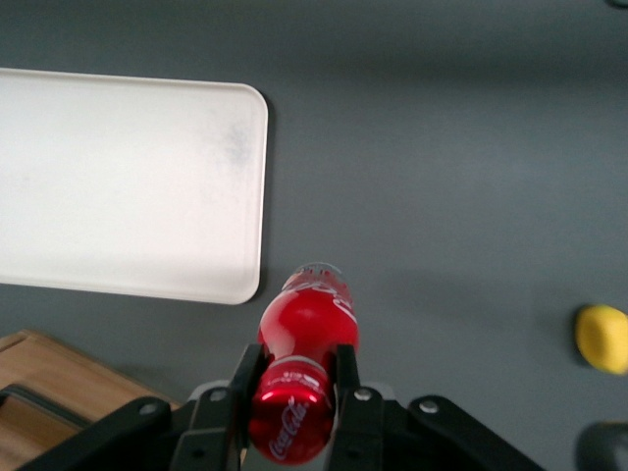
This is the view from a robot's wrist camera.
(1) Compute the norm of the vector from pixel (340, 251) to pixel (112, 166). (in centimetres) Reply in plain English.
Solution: Measured point to point, pixel (340, 251) and pixel (112, 166) are 30.7 cm apart.
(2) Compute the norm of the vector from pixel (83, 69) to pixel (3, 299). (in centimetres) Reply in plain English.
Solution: Measured point to point, pixel (83, 69) and pixel (3, 299) are 32.5 cm apart.
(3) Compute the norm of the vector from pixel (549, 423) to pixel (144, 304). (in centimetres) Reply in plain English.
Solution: Measured point to point, pixel (549, 423) and pixel (144, 304) are 56.5 cm apart.
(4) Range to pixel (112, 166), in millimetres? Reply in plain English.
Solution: Pixel (112, 166) lies at roughly 474 mm from the camera.
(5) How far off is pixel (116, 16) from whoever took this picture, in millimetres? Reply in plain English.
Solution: Relative to the camera, pixel (116, 16) sits at a depth of 446 mm.
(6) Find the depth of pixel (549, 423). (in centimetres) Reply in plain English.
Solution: From the viewpoint of this photo, pixel (549, 423) is 50.4 cm away.
